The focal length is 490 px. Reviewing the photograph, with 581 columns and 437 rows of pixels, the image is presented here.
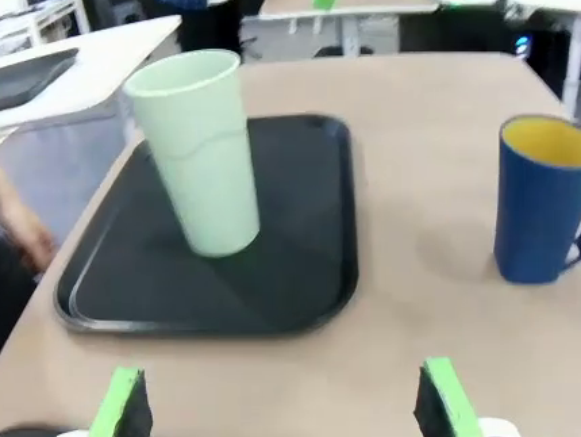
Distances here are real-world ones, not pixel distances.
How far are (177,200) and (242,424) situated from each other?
7.29 inches

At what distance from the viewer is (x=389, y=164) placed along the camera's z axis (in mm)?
517

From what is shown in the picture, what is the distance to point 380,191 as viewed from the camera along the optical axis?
0.48 metres

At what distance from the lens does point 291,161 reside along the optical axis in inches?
21.17

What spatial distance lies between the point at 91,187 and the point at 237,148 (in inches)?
87.37

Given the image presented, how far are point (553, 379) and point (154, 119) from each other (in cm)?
33.0

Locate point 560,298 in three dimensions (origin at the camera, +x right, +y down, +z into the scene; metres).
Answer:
(0.212, 0.060, 0.341)

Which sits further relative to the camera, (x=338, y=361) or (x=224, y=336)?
(x=224, y=336)

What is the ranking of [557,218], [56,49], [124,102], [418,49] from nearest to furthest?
[557,218]
[124,102]
[56,49]
[418,49]

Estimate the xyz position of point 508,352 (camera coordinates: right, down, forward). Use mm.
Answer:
(153, 92, 310)

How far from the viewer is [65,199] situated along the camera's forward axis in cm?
230.1

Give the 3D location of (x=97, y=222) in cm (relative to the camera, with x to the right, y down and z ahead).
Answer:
(-19.9, 0.3, 48.1)

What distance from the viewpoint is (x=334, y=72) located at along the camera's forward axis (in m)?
0.76

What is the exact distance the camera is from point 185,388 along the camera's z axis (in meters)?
0.32

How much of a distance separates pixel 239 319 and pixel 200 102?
0.532 feet

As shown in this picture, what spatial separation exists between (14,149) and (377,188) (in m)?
3.17

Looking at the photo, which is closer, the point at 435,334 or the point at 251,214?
the point at 435,334

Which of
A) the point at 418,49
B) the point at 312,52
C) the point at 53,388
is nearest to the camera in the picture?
the point at 53,388

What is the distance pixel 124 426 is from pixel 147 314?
0.28 metres

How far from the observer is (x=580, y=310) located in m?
0.33

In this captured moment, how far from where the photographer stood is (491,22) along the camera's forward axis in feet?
5.15

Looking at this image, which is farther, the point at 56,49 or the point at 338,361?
the point at 56,49

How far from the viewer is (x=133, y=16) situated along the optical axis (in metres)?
4.62
